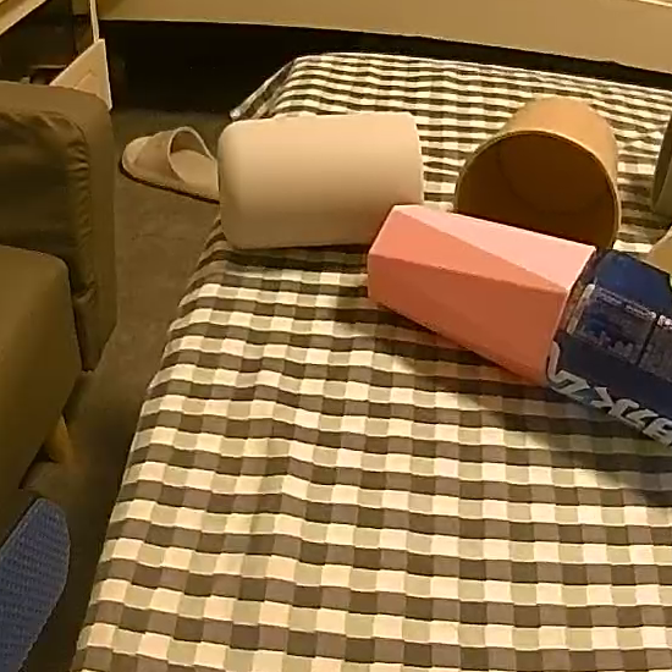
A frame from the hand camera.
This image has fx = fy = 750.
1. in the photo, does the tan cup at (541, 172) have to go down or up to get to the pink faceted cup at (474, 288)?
down
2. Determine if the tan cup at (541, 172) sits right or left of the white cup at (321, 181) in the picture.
right
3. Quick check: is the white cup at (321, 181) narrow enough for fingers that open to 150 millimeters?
yep
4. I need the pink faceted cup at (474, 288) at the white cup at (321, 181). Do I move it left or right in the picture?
left
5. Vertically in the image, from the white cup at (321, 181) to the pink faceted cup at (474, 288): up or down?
down
